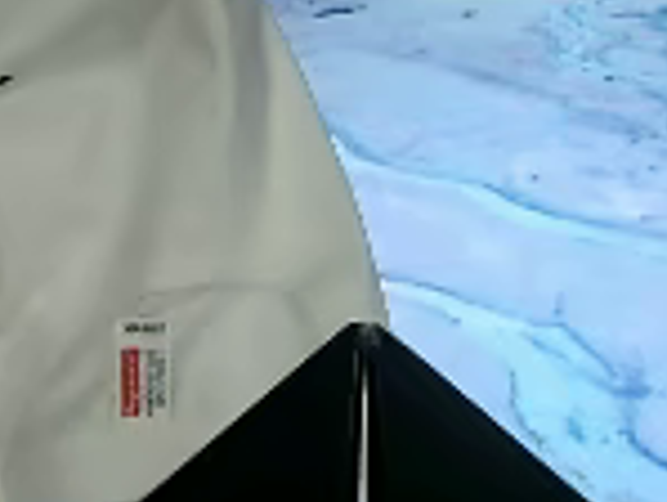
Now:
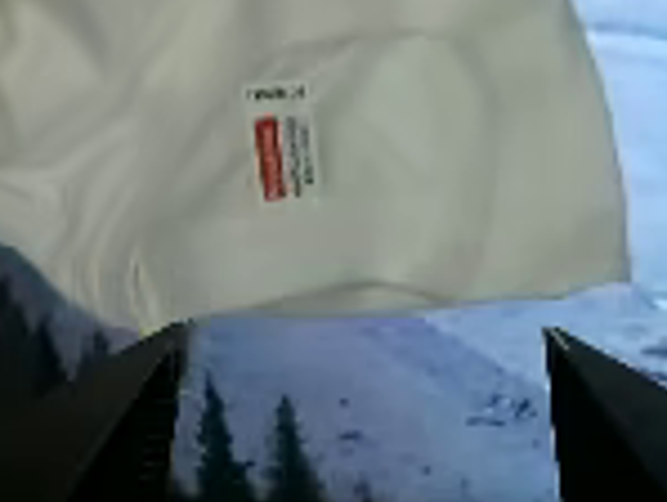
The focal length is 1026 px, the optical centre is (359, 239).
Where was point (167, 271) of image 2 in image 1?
[21, 474]
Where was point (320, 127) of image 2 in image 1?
[174, 359]
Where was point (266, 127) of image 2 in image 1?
[130, 355]
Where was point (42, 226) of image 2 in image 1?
out of view
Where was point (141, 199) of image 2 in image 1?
[5, 410]
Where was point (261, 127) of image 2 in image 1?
[127, 355]
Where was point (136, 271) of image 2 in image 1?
out of view
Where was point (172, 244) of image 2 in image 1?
[29, 451]
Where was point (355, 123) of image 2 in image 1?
[203, 363]
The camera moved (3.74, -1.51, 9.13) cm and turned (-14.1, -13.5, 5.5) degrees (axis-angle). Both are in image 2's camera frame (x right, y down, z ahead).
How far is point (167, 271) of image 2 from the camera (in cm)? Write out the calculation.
Same point in image 1: (21, 474)
Lens distortion: small
With the camera's turn undone = (21, 474) rotated by (14.1, 13.5, -5.5) degrees = (291, 230)
Shift in x = 291 - 167 = 124 px
Pixels from centre = 291 - 359 = -68 px
Depth = (focal length × move right - pixels from centre × move ahead) / shift = (1026 × 3.74 - (-68) × 9.13) / 124 = (3837.24 - (-620.84)) / 124 = 4458.08 / 124 = 36.0 cm
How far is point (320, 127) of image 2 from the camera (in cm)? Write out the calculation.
Same point in image 1: (174, 359)
Lens distortion: small
With the camera's turn undone = (174, 359) rotated by (14.1, 13.5, -5.5) degrees = (419, 110)
Shift in x = 419 - 320 = 99 px
Pixels from centre = 419 - 359 = 60 px
Depth = (focal length × move right - pixels from centre × move ahead) / shift = (1026 × 3.74 - 60 × 9.13) / 99 = (3837.24 - 547.8) / 99 = 3289.44 / 99 = 33.2 cm
